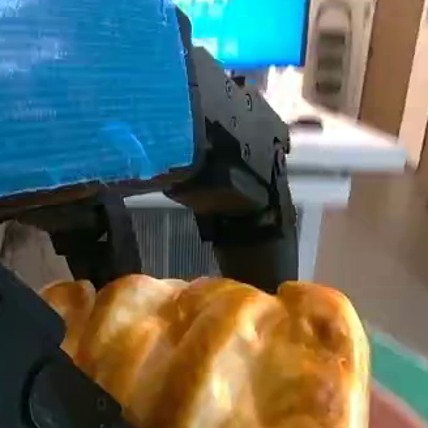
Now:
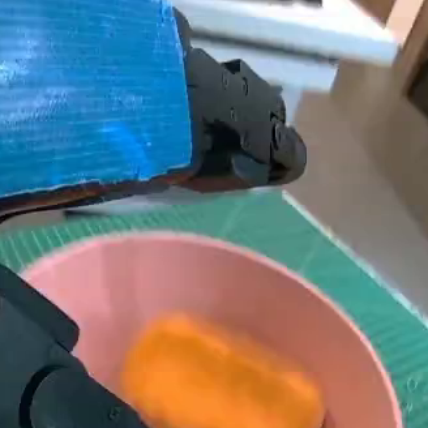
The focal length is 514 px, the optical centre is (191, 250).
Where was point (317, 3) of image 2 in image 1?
[318, 128]
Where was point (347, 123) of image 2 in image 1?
[378, 242]
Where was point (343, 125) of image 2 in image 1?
[375, 245]
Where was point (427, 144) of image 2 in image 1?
out of view
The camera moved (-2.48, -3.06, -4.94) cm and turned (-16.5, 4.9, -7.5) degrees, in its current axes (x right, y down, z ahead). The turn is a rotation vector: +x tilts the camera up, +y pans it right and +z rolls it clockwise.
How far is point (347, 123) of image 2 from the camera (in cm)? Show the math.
Match in image 1: (378, 242)
Lens distortion: small
Corrected for the turn = (378, 242) rotated by (16.5, -4.9, 7.5) degrees = (345, 114)
Shift in y = 114 - 123 = -9 px, too small to triangulate
Estimated depth ≈ 295.1 cm
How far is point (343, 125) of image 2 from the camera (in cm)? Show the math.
Match in image 1: (375, 245)
Lens distortion: small
Corrected for the turn = (375, 245) rotated by (16.5, -4.9, 7.5) degrees = (342, 117)
Shift in y = 117 - 125 = -8 px, too small to triangulate
Estimated depth ≈ 290.5 cm
